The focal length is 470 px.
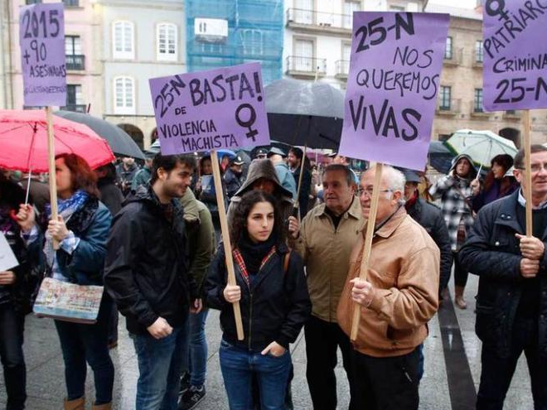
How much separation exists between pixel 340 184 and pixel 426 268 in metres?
0.94

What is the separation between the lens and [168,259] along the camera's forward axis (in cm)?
286

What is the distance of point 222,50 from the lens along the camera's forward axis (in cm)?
2725

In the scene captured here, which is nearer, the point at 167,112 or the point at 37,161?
the point at 167,112

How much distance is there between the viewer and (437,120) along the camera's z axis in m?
30.9

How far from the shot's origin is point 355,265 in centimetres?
261

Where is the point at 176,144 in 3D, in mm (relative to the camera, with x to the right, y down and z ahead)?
(-549, -344, 2733)

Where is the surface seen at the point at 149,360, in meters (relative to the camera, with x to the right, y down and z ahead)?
(-0.72, 0.91, 2.83)

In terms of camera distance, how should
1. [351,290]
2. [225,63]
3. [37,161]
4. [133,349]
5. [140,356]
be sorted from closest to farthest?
[351,290], [140,356], [37,161], [133,349], [225,63]

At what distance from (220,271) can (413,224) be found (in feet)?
3.70

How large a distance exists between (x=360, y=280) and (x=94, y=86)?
92.9 feet

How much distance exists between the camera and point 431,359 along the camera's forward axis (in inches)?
171

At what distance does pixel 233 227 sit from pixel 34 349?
303cm

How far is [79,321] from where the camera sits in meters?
3.00

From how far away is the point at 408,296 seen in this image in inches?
88.8

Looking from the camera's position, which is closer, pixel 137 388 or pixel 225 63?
pixel 137 388

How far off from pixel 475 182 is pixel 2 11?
29098 millimetres

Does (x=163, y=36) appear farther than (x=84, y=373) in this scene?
Yes

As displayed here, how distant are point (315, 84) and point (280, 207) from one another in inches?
46.9

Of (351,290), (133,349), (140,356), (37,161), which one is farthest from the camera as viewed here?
(133,349)

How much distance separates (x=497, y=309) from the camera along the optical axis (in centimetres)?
262

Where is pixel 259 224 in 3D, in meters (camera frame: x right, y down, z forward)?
(-0.07, 0.11, 2.66)

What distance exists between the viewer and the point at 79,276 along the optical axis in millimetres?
3067
